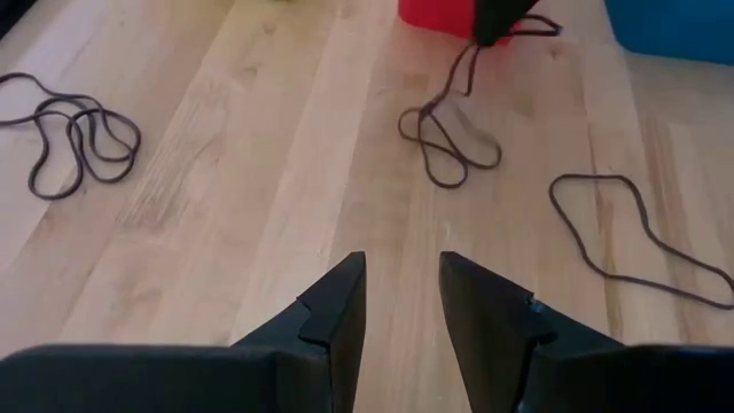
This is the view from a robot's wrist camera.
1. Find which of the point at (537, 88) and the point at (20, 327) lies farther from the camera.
point at (537, 88)
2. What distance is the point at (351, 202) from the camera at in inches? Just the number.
10.3
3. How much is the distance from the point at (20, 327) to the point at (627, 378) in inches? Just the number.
11.3
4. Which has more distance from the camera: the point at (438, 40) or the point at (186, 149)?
point at (438, 40)
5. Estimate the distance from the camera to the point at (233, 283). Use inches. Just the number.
9.1
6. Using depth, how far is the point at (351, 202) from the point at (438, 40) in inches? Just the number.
7.4
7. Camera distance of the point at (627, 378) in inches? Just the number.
1.6
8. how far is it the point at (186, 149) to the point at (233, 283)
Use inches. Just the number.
4.3
